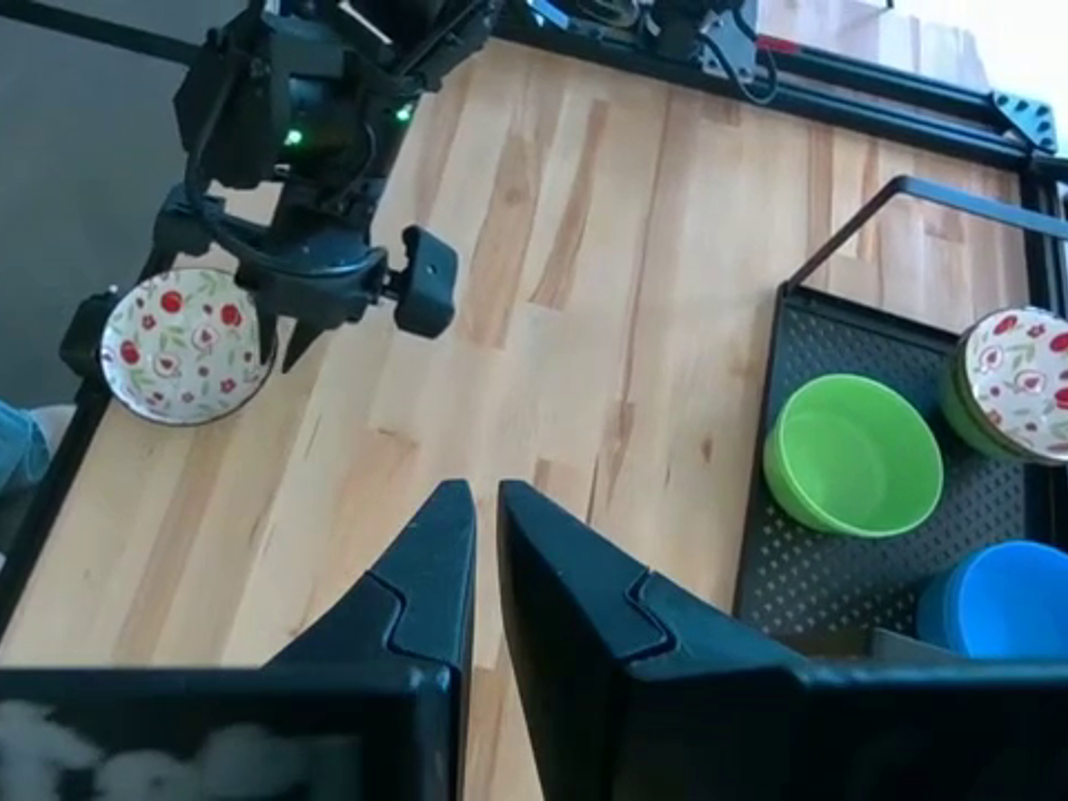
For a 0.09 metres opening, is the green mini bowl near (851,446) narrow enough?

no

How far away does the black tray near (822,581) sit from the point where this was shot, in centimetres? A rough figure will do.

Its depth is about 53 centimetres.

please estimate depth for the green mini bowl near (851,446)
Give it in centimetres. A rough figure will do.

56 centimetres.

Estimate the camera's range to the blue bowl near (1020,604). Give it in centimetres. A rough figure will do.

The blue bowl near (1020,604) sits about 51 centimetres away.

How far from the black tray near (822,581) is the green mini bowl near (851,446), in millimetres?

About 110 millimetres.

